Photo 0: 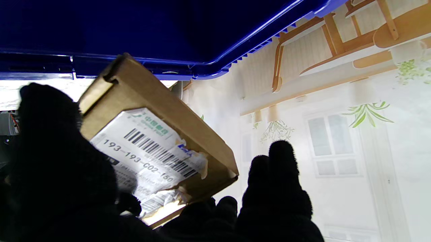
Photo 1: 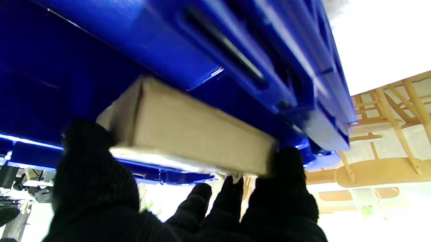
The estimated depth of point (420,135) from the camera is 39.4 cm.
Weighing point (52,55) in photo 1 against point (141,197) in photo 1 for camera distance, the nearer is point (52,55) in photo 1.
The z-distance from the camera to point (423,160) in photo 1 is 37.2 cm.
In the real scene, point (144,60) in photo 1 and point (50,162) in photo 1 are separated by 14.9 cm, point to point.
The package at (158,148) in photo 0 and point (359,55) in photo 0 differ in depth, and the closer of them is the package at (158,148) in photo 0.
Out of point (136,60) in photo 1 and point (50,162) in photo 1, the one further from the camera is point (136,60) in photo 1.
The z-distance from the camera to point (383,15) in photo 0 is 38.0 cm.
